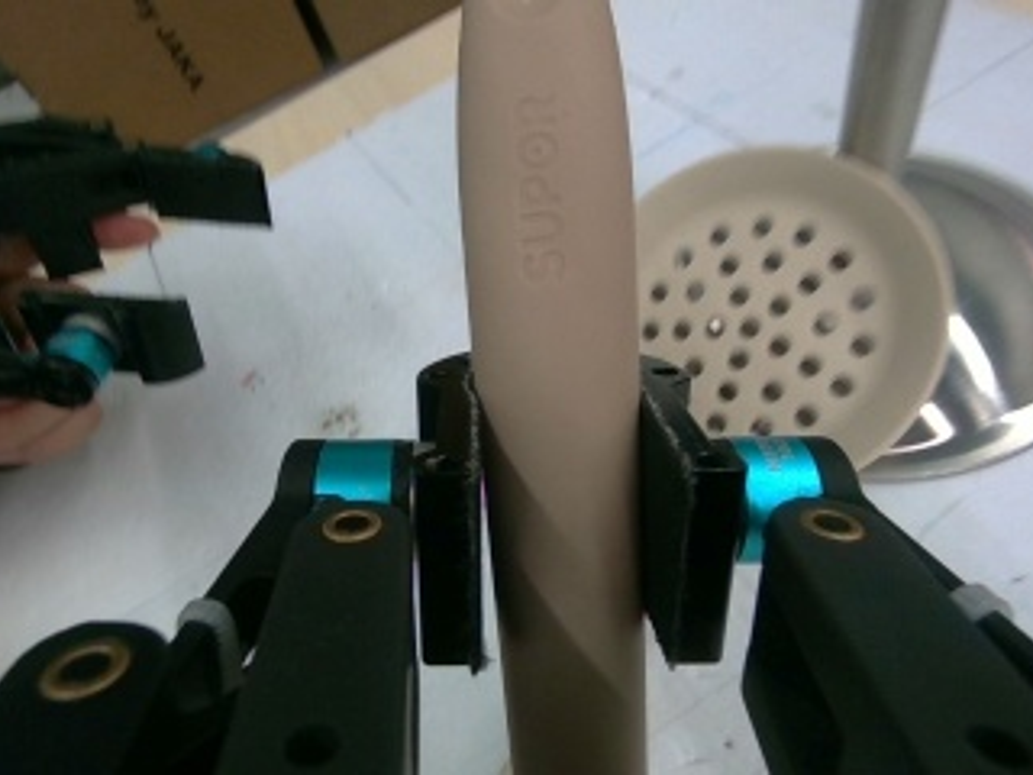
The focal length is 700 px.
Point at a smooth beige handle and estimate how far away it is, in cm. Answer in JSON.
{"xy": [547, 205], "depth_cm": 7.9}
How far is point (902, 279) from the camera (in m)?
0.190
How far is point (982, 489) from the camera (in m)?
0.192
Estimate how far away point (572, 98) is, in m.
0.078
